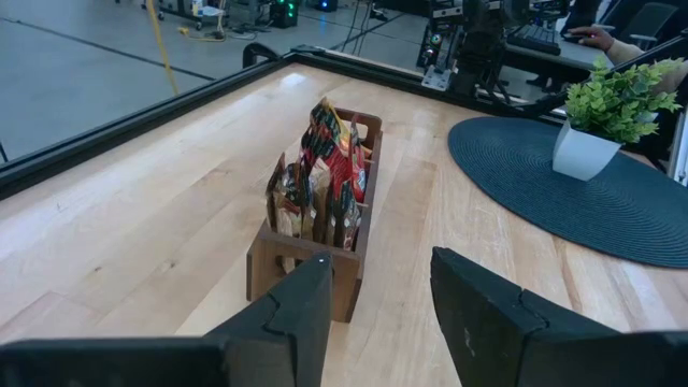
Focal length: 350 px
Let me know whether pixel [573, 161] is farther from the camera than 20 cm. yes
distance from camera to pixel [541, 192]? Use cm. roughly 45.3 cm
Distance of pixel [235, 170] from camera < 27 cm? no
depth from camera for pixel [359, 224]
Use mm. roughly 265 mm
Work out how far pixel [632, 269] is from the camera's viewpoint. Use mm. roughly 358 mm
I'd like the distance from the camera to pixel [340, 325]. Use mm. roughly 249 mm
